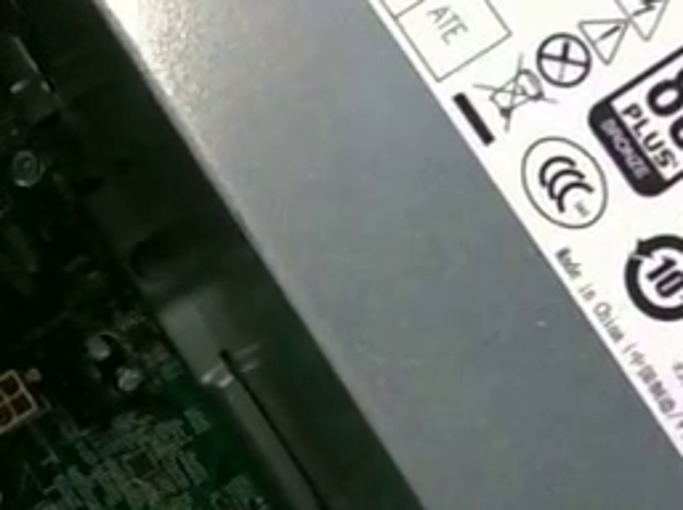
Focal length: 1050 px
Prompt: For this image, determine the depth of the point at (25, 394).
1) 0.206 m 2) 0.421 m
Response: 1

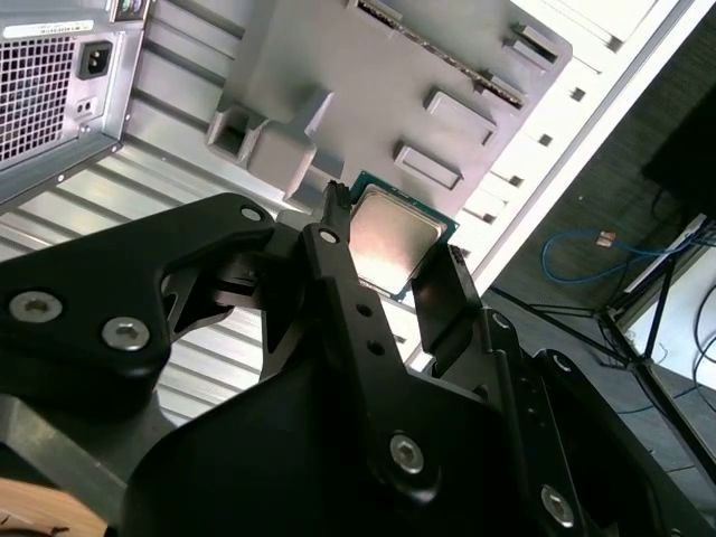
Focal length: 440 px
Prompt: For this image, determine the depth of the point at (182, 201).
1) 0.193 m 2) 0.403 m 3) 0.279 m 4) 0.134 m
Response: 2

